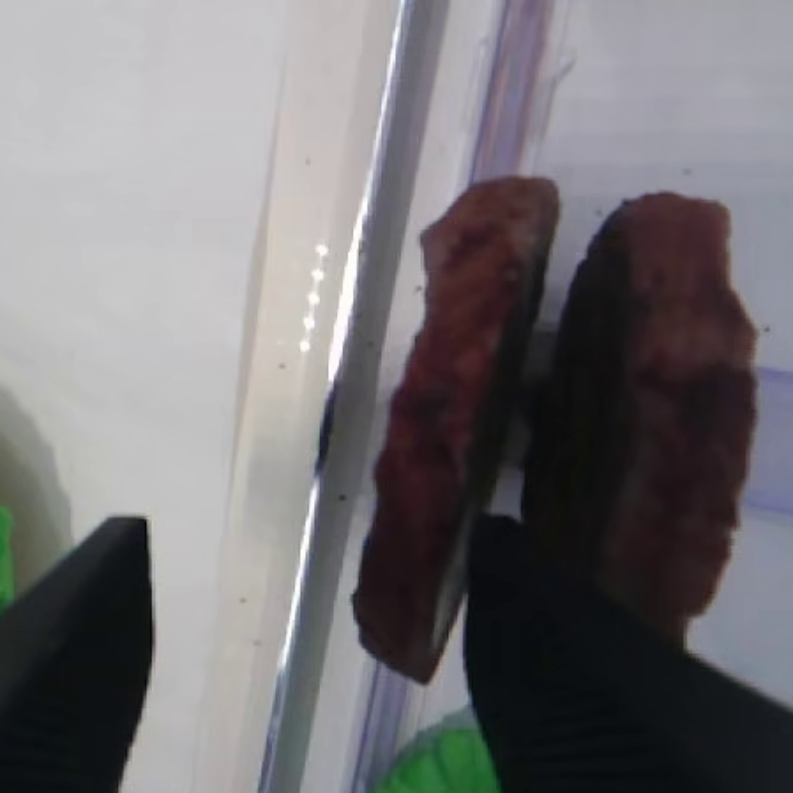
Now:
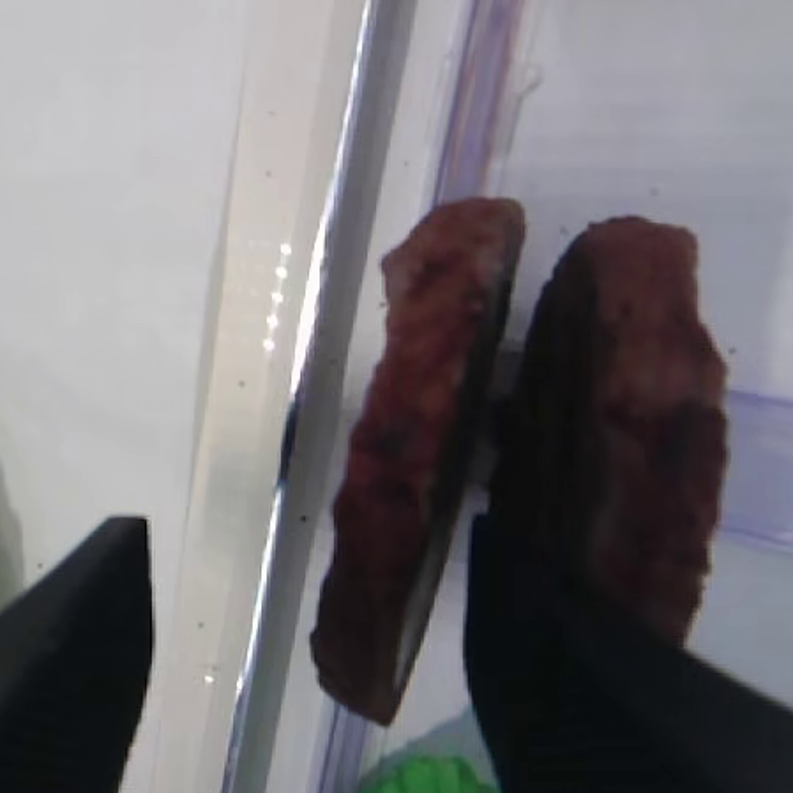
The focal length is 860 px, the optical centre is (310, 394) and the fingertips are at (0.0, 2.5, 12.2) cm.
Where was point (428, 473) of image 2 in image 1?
[466, 435]
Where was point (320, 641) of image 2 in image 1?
[362, 600]
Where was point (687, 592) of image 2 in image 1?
[716, 546]
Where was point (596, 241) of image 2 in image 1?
[629, 216]
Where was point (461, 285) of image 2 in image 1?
[498, 256]
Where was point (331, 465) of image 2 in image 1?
[368, 446]
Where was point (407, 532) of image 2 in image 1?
[445, 494]
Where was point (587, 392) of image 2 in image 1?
[619, 364]
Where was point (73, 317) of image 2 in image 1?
[118, 304]
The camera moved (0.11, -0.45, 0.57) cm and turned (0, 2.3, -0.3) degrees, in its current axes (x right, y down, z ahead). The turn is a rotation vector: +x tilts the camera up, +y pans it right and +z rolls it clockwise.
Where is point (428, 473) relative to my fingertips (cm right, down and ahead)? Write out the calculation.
Same point in image 1: (466, 435)
Lens distortion: small
Corrected for the turn = (466, 435) rotated by (0, -2.3, 0.3) degrees = (430, 435)
Shift in y = 435 − 473 = -38 px
Pixels from centre = 435 − 394 = 41 px
Depth = (focal length × move down − pixels from centre × move ahead) ÷ shift = (860 × (-0.45) − 41 × 0.57) ÷ (-38) = (-387 − 23.37) ÷ (-38) = -410.37 ÷ (-38) = 10.8 cm
Right of the camera = (x − centre x) × depth ÷ focal length = (428 − 310) × 10.8 ÷ 860 = 1.5 cm
Down from the camera = (y − centre y) × depth ÷ focal length = (473 − 394) × 10.8 ÷ 860 = 1.0 cm
From the fingertips = (right, down, depth) − fingertips = (1.5, 1.0, 10.8) − (0.0, 2.5, 12.2) = (1.5, -1.5, -1.4) cm
If I closed now, would that point be between the fingertips? no
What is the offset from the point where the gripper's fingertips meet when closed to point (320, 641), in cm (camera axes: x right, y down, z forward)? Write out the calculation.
Same point in image 1: (362, 600)
Lens distortion: small
Corrected for the turn = (362, 600) rotated by (0, -2.3, 0.3) degrees = (326, 600)
Shift in y = 600 − 641 = -41 px
Pixels from centre = 600 − 394 = 206 px
Depth = (focal length × move down − pixels from centre × move ahead) ÷ shift = (860 × (-0.45) − 206 × 0.57) ÷ (-41) = (-387 − 117.42) ÷ (-41) = -504.42 ÷ (-41) = 12.3 cm
Right of the camera = (x − centre x) × depth ÷ focal length = (320 − 310) × 12.3 ÷ 860 = 0.1 cm
Down from the camera = (y − centre y) × depth ÷ focal length = (641 − 394) × 12.3 ÷ 860 = 3.5 cm
From the fingertips = (right, down, depth) − fingertips = (0.1, 3.5, 12.3) − (0.0, 2.5, 12.2) = (0.1, 1.0, 0.1) cm
If I closed now, would that point be between the fingertips? yes
